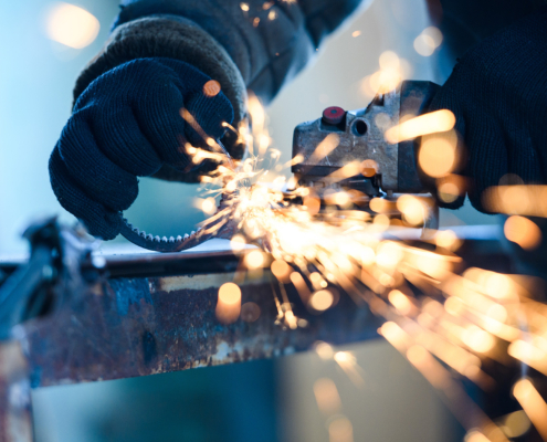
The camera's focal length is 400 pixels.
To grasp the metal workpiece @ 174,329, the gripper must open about 6.2 cm.
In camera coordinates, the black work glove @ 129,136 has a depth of 27.0 cm.
